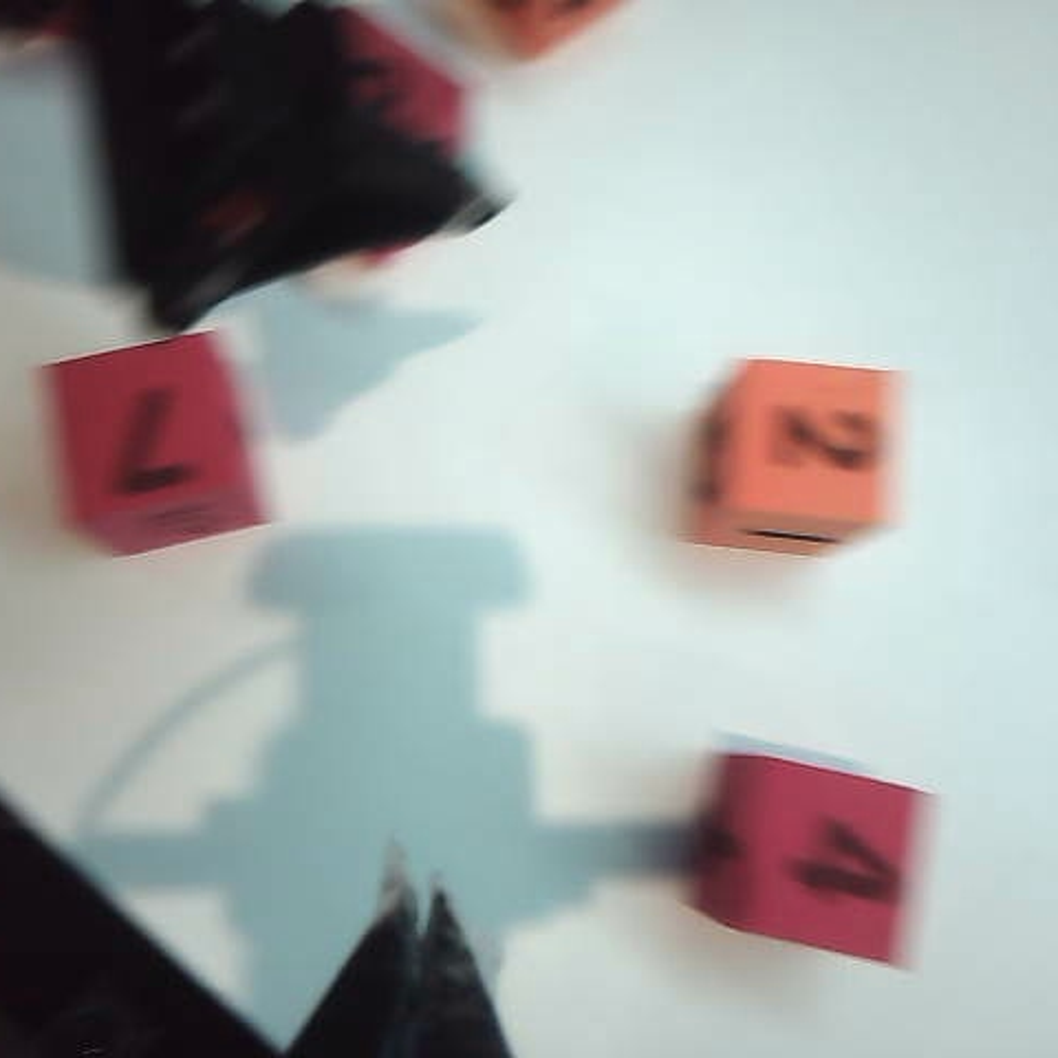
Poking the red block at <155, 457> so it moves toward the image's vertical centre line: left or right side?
Left
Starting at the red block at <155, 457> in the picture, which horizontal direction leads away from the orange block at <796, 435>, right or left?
Left
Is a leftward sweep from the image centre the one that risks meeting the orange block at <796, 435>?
No
